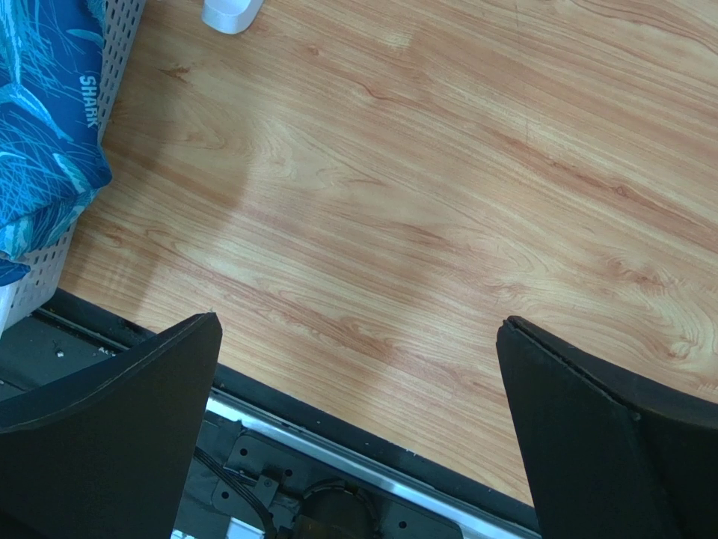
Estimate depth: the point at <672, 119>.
36.5 cm.
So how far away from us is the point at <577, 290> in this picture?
37.7 cm.
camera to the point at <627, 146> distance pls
36.8 cm.
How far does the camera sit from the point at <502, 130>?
37.3 cm.
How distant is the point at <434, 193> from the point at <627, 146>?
15.2 cm.
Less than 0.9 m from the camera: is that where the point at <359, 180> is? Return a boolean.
True
